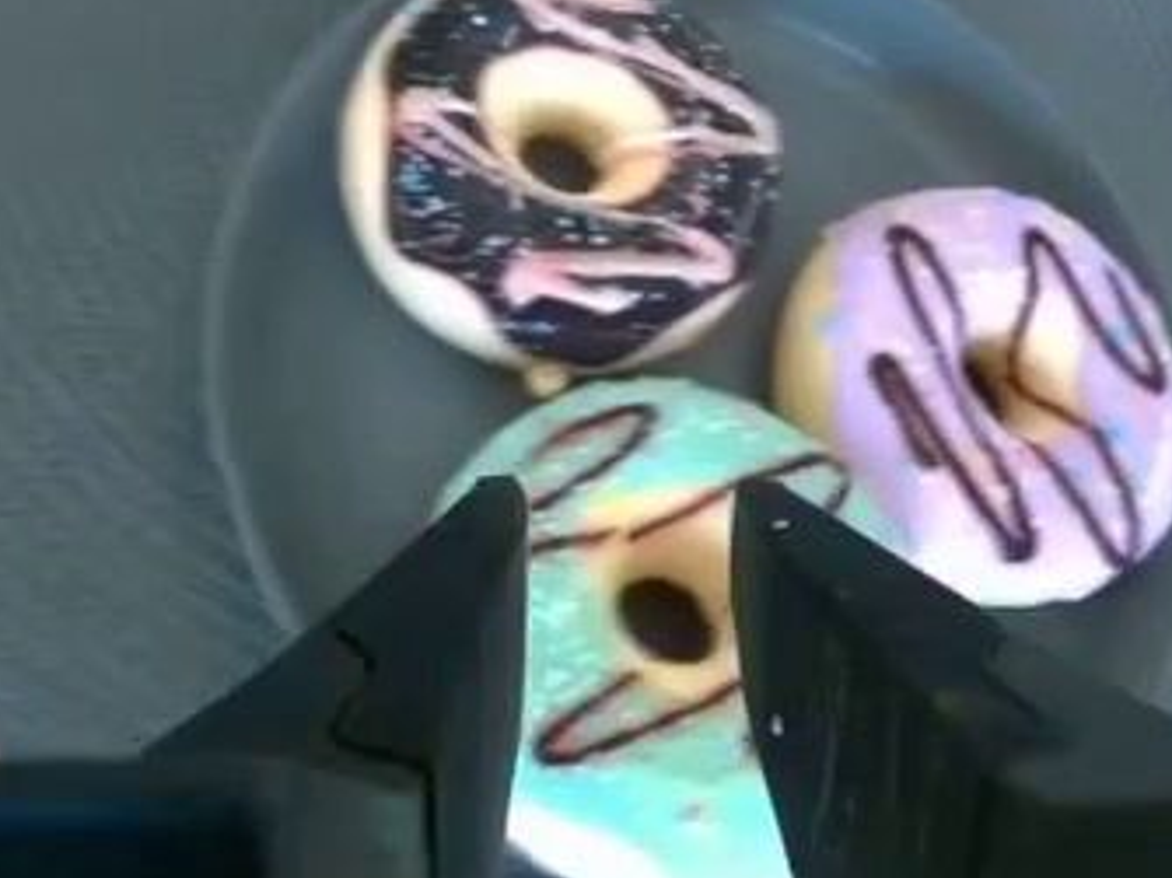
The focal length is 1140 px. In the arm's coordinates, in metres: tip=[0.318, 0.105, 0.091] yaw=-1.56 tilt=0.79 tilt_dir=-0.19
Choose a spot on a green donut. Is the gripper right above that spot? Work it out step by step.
Green donut: pixel (645, 652)
Going straight down, the gripper lands at: (473, 693)
Error right in the image ≈ 0.020 m
Error up in the image ≈ 0.002 m
Image right, in the arm's axes = (cos(yaw), sin(yaw)) = (cos(-1.56), sin(-1.56)) = (0.011, -1.000)
Image up, in the arm's axes = (-sin(yaw), cos(yaw)) = (1.000, 0.011)
Move = error right × image right + error up × image up = 0.020 × (0.011, -1.000) + 0.002 × (1.000, 0.011) = (0.002, -0.020) m
Target = tip + move = (0.318, 0.105) + (0.002, -0.020) = (0.320, 0.085) m
Distance to move = √(0.002² + (-0.020)²) = 0.02010 m
Lined up (within 0.02 m)? 0.02010 ≥ 0.02, so no
